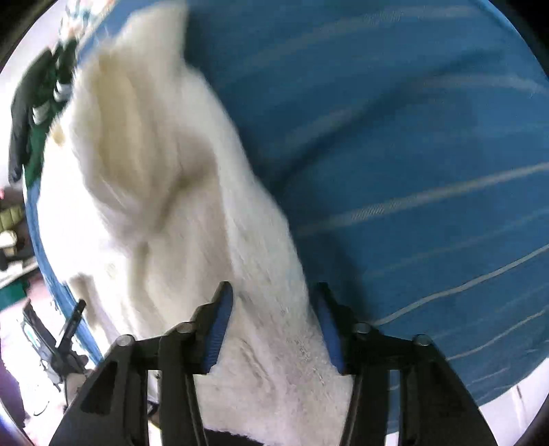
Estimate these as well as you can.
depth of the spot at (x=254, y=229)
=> 11.6 centimetres
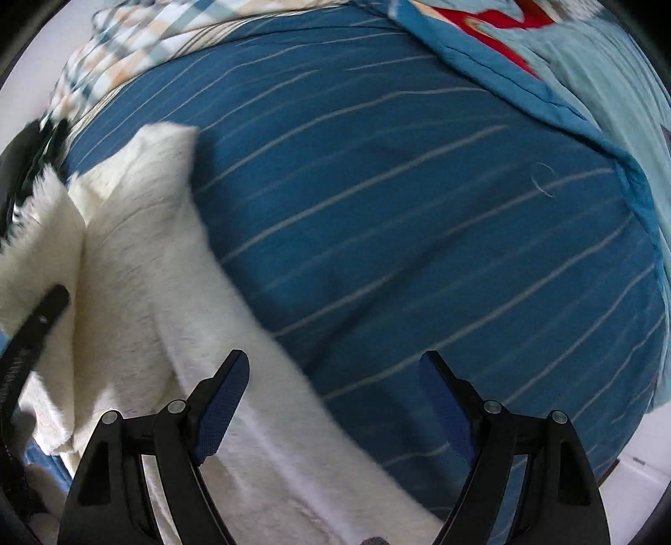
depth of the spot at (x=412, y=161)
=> 18.6 centimetres
